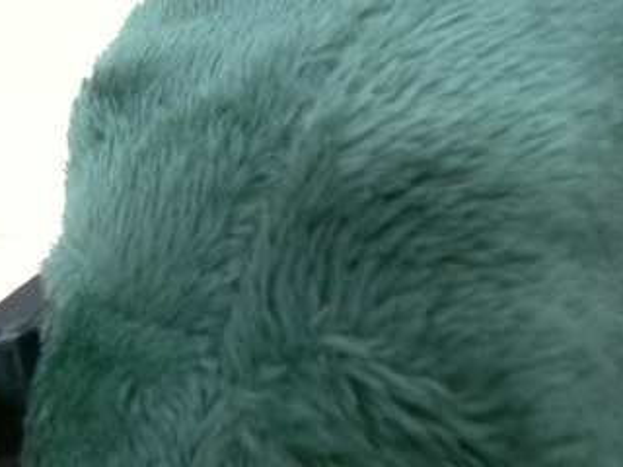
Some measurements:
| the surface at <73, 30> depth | 13.0 cm |
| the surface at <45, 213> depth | 11.8 cm |
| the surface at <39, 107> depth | 12.5 cm |
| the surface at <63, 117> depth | 12.4 cm |
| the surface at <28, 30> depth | 13.1 cm |
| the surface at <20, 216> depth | 11.9 cm |
